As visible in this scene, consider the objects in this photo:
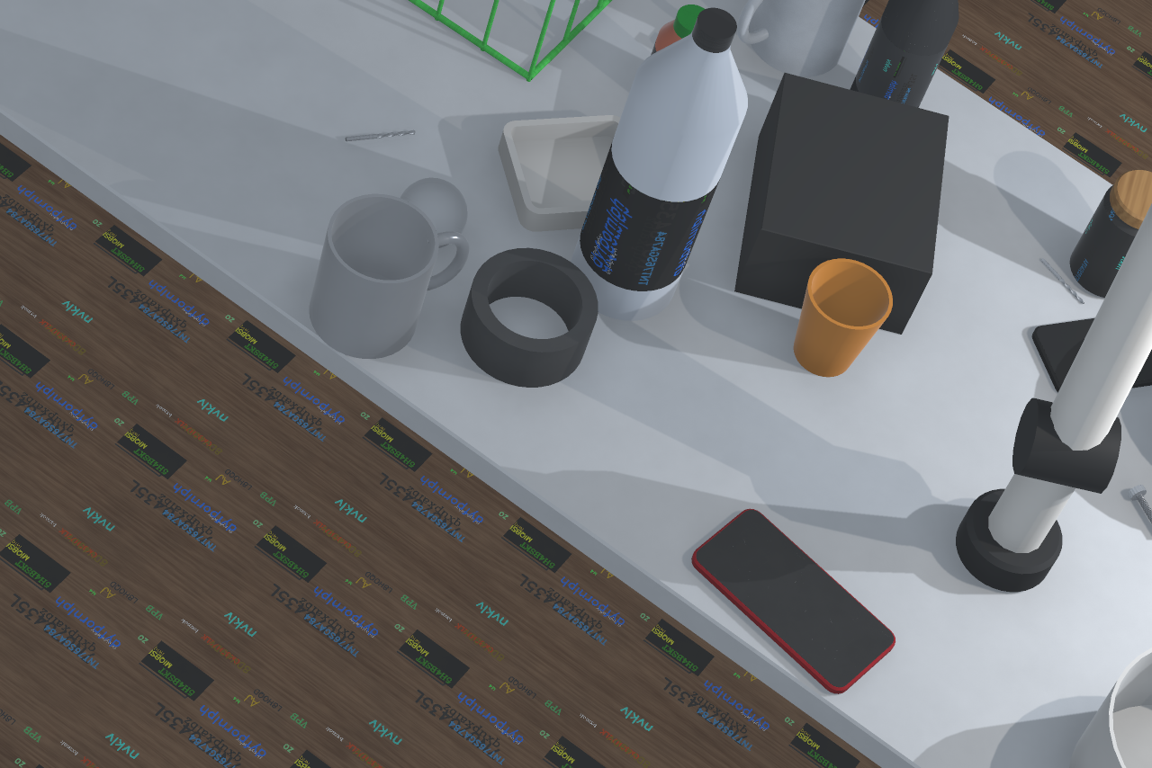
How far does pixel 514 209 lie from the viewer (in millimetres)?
2528

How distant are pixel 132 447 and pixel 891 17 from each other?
38.59 inches

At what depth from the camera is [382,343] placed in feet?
7.863

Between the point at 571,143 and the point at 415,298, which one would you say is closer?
the point at 415,298

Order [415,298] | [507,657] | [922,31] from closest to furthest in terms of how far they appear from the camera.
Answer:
[415,298]
[922,31]
[507,657]

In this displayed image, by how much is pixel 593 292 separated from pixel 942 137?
34.2 centimetres

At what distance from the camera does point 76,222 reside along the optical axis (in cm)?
327.3

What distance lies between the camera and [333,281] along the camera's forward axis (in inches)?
92.73

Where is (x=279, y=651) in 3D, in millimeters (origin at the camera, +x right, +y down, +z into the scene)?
(-290, 262, 3027)

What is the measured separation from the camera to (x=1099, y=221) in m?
2.556

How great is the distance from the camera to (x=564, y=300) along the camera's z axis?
2.458 m

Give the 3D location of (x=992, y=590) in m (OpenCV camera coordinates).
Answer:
(0.324, 0.161, 2.410)

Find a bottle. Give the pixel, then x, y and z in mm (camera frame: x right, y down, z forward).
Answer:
(662,170), at (65, -161, 2335)

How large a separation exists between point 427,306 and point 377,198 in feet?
0.377

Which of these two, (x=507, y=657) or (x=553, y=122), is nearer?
(x=553, y=122)

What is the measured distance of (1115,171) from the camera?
11.935ft

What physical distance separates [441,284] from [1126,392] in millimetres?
545

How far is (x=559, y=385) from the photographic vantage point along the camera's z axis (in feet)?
7.989
